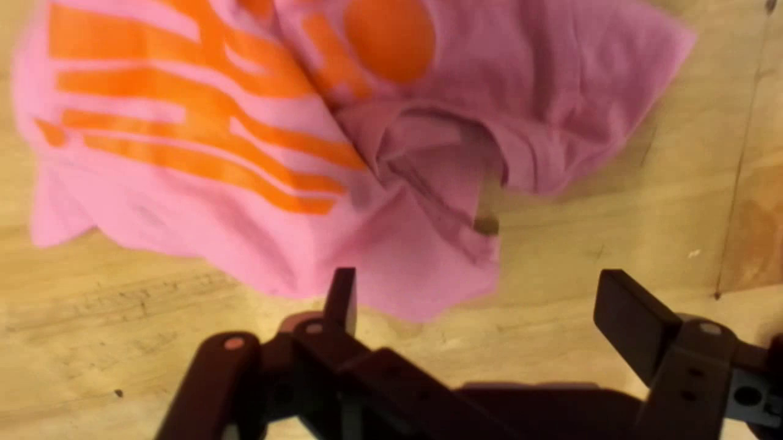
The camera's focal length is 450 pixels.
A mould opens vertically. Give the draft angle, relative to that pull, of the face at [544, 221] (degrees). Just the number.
90
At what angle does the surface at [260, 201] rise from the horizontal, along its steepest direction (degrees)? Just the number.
14
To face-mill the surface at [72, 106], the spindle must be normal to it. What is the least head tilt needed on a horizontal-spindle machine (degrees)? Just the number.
77
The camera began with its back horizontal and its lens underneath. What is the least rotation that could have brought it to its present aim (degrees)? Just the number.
27
